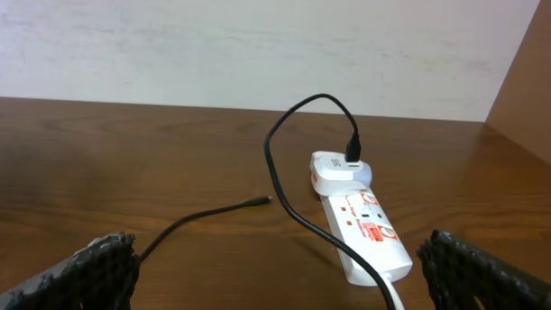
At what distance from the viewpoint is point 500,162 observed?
0.512 metres

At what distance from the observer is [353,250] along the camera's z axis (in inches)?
10.64

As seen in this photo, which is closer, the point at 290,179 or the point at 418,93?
the point at 290,179

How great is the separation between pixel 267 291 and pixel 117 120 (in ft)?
1.398

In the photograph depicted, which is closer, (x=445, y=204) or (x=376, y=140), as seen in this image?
(x=445, y=204)

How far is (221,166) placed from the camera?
43.0 cm

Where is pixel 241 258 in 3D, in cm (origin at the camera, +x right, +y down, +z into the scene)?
(-3.5, 10.4, 29.4)

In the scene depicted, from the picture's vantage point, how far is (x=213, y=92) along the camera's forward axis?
591 mm

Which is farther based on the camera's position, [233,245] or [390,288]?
[233,245]

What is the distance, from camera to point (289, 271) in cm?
28.6

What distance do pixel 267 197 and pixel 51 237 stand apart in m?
0.234

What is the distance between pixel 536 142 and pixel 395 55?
0.309m

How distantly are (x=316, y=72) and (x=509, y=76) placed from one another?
0.407 metres

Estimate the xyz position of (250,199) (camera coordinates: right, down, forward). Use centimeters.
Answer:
(-3.2, 5.6, 37.1)

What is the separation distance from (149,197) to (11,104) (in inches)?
16.60

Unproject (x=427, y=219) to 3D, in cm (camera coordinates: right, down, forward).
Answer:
(18.9, 8.1, 36.6)

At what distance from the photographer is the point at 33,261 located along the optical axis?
0.885 feet

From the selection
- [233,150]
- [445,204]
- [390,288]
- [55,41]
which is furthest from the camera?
[55,41]

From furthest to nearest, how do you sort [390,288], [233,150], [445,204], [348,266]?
[233,150] → [445,204] → [348,266] → [390,288]

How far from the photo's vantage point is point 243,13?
20.49 inches

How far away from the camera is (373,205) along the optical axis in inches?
13.37

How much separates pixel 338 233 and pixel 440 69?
18.83 inches

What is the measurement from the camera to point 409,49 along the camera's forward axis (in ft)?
1.894
